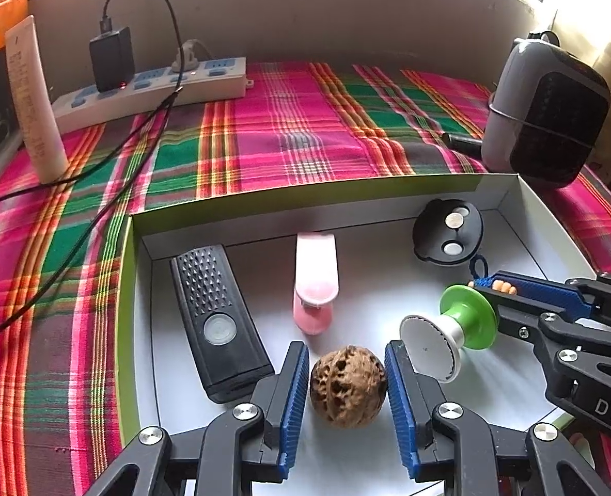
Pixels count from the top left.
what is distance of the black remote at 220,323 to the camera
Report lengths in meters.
0.117 meters
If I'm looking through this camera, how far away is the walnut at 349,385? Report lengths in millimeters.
98 millimeters
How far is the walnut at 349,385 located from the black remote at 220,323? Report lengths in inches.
2.1 inches
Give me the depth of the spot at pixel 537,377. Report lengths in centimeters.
12.4 centimeters
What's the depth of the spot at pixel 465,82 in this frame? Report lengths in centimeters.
43.4 centimeters
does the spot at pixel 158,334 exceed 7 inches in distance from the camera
no
